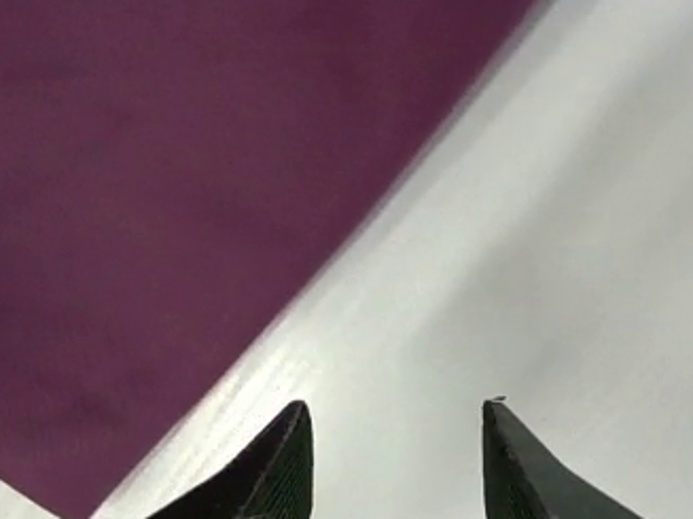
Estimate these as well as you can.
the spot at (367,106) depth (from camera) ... 191 mm.
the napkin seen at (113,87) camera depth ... 192 mm.
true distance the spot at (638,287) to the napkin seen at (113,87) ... 134 mm.
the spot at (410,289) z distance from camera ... 205 mm.
